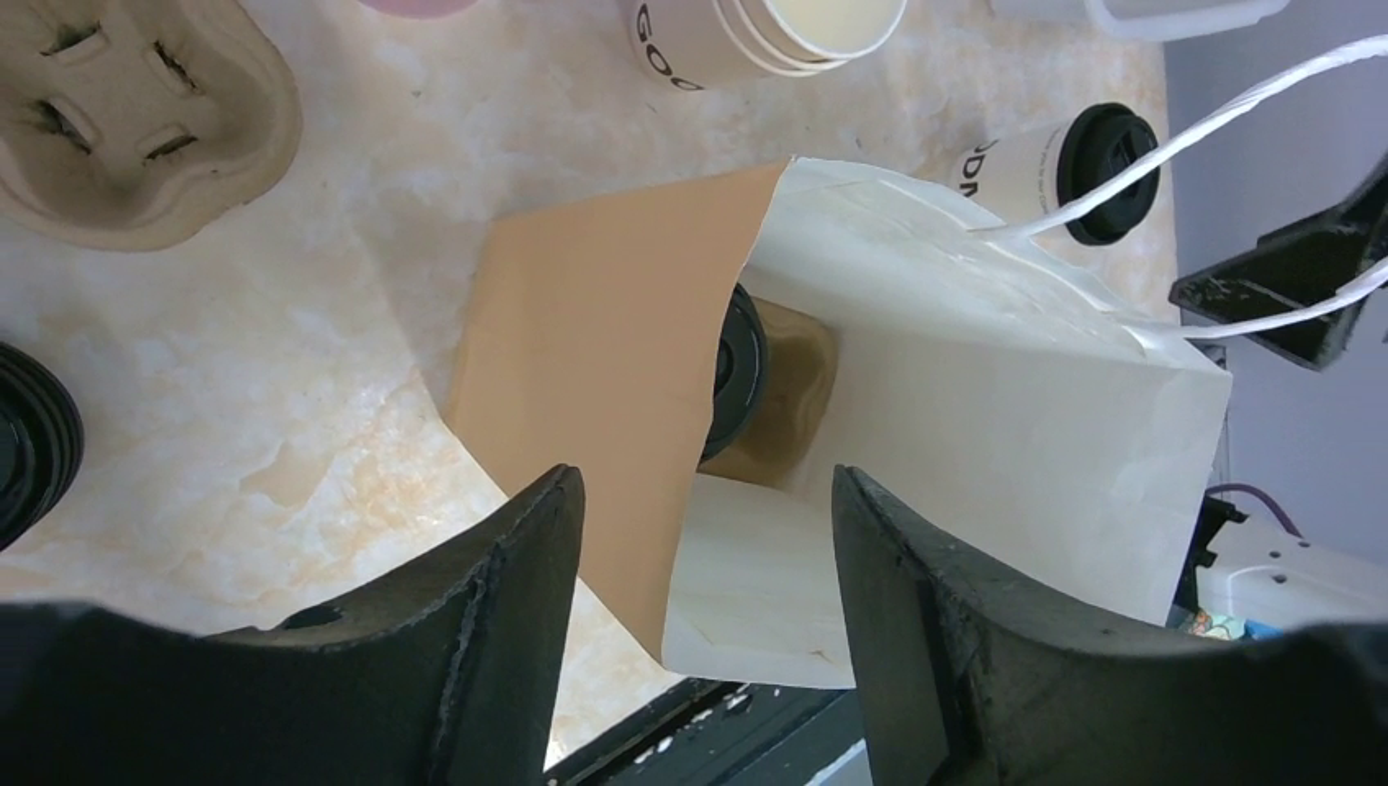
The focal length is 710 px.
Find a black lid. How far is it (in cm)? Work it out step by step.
Position in the image: (739, 377)
Opposite edges: (729, 445), (751, 299)
Apparent span = √((751 − 729)² + (445 − 299)²) = 148 px
Real span ≈ 6.4 cm
Distance from the camera = focal length × real span / apparent span = 710 × 6.4 / 148 = 30.7 cm
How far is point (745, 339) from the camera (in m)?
0.303
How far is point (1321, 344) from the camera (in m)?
0.314
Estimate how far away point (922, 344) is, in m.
0.366
